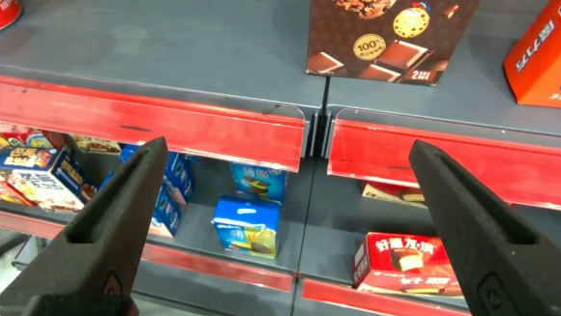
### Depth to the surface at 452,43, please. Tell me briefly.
Maybe 19.2 centimeters.

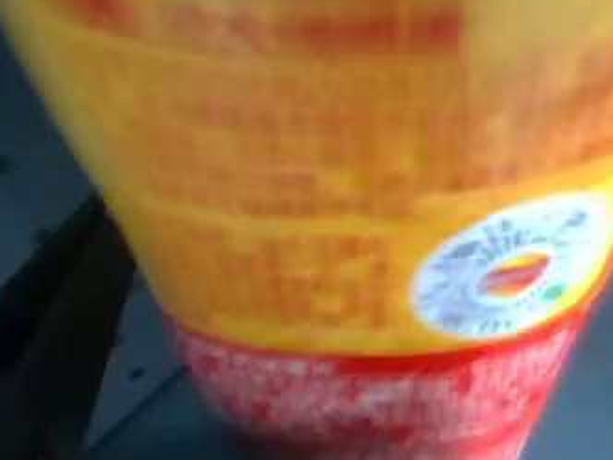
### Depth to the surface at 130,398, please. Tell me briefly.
Maybe 20.9 centimeters.

